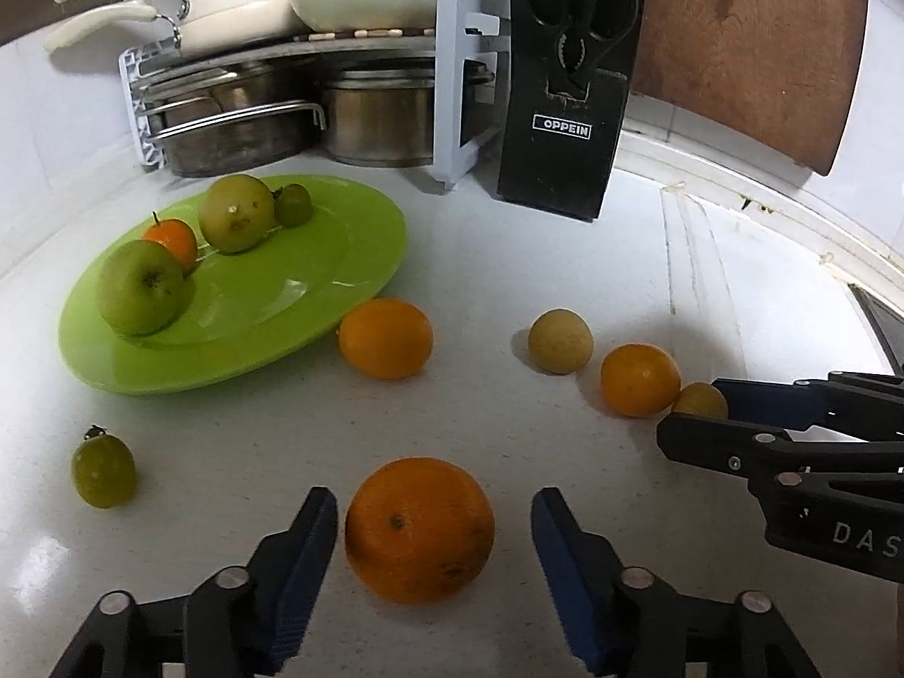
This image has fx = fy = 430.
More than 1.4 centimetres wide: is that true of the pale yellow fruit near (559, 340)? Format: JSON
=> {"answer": true}
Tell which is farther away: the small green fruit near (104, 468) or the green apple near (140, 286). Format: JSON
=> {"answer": "green apple"}
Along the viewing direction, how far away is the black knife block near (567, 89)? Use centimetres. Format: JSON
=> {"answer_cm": 23.5}
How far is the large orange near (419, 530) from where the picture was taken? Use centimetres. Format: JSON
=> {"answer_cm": 10.2}
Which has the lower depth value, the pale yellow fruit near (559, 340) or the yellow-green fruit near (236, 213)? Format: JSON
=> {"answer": "pale yellow fruit"}
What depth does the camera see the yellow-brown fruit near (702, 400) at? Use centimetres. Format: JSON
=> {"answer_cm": 15.1}
